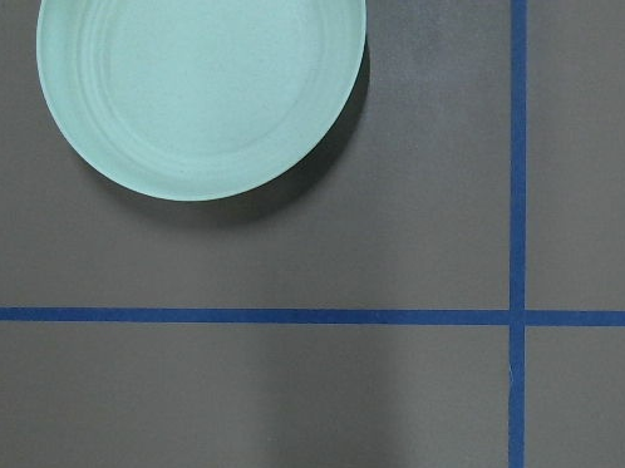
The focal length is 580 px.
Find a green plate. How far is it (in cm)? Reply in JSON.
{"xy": [201, 89], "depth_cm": 41.0}
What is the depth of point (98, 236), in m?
0.421
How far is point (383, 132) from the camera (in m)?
0.397
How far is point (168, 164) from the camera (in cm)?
40.5
